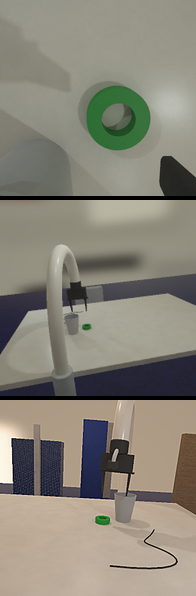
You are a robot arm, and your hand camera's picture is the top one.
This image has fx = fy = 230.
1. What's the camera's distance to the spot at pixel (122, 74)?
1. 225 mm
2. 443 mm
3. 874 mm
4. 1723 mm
1
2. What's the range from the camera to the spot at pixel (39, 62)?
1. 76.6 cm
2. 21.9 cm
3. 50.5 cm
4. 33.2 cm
2
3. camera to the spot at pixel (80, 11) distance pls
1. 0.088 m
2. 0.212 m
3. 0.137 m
2
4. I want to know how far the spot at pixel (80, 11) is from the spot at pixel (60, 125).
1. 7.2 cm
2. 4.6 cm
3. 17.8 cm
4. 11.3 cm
4
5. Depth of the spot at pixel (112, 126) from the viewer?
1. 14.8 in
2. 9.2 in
2
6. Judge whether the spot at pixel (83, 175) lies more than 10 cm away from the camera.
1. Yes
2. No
1
